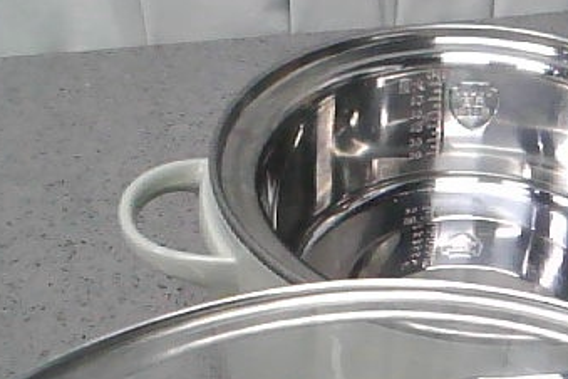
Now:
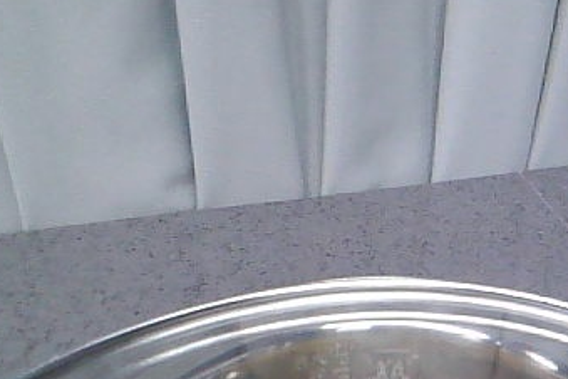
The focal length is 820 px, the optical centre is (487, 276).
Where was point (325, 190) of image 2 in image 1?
[400, 18]
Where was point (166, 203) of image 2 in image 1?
[265, 25]
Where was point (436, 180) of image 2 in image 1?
[498, 14]
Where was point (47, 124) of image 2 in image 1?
out of view
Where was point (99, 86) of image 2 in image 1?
out of view
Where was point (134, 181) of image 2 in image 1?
[240, 3]
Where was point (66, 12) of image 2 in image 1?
out of view
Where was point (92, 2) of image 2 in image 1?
out of view
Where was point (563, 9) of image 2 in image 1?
out of view
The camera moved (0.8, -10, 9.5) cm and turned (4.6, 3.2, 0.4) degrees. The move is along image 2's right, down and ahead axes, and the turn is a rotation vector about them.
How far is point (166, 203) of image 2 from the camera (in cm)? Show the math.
In image 1: (265, 25)
Lens distortion: small
Corrected for the turn = (265, 25) rotated by (-4.6, -3.2, -0.4) degrees = (219, 94)
Parallax in y = 94 - 203 = -109 px
Pixels from centre = 94 - 276 = -182 px
Depth = (focal length * move down - pixels from centre * move ahead) / parallax = (820 * (-10) - (-182) * 9.5) / (-109) = (-8200 - (-1729)) / (-109) = -6471 / (-109) = 59.4 cm
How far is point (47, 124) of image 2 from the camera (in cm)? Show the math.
In image 1: out of view, so can't triangulate
Depth by eye: about 53.4 cm
